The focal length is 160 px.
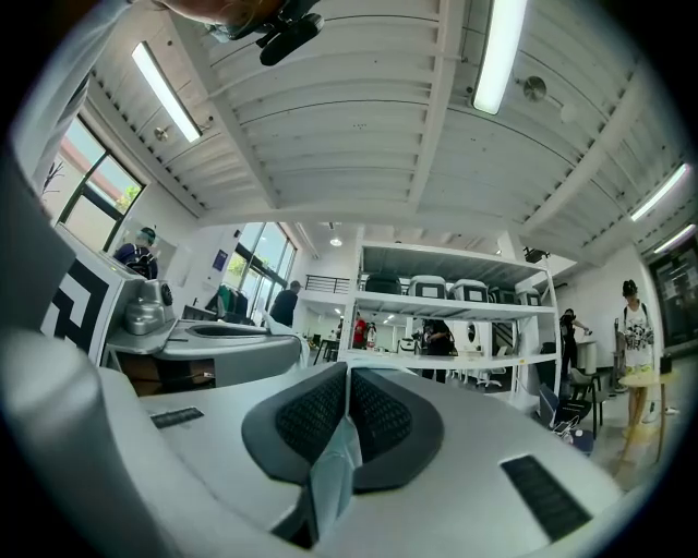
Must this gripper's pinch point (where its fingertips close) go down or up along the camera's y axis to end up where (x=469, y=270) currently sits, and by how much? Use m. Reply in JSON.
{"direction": "up", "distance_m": 0.124}

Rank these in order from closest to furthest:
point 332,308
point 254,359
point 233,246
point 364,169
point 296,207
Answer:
point 254,359 < point 364,169 < point 296,207 < point 233,246 < point 332,308

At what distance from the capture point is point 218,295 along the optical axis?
3.170 metres

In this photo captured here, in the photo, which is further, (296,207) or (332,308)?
(332,308)

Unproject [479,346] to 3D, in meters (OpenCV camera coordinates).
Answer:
(3.071, 1.597, 3.116)

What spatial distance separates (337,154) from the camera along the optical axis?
153.2 centimetres

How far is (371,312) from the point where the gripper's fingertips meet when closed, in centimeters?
157.9

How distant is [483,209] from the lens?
1.810m

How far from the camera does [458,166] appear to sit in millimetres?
1381

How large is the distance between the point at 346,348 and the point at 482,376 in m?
3.736

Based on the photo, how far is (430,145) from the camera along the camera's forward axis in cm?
112.3

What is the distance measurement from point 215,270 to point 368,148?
3778 millimetres

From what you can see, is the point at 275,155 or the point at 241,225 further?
the point at 241,225

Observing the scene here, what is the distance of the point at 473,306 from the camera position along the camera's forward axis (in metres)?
1.011

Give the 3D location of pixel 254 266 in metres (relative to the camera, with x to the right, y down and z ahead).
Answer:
(-2.945, -0.368, 4.764)

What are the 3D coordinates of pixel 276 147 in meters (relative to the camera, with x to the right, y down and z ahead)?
(-0.804, -1.459, 1.470)

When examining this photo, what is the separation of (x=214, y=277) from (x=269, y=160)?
2884 mm

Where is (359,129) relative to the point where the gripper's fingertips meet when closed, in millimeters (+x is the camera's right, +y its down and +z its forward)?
(109, -1466, 1138)

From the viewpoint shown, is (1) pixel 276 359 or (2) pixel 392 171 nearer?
(1) pixel 276 359

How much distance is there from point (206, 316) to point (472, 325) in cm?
627.8

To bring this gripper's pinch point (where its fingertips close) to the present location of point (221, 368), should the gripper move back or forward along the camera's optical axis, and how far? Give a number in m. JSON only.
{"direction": "back", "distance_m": 0.037}

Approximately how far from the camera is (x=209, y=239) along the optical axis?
2872 millimetres

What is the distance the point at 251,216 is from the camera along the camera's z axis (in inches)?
91.16

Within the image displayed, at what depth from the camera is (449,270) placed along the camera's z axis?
4.822ft

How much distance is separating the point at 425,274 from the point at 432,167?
1.180m

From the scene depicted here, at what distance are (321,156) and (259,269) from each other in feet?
14.565

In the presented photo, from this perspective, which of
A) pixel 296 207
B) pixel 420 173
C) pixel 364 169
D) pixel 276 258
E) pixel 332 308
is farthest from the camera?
pixel 332 308
